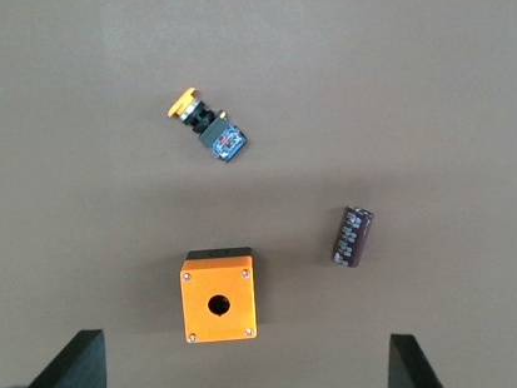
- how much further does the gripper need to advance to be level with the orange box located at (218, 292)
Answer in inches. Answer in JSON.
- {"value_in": 12.2}
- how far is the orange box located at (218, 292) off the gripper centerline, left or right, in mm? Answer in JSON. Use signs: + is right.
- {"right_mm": -51}
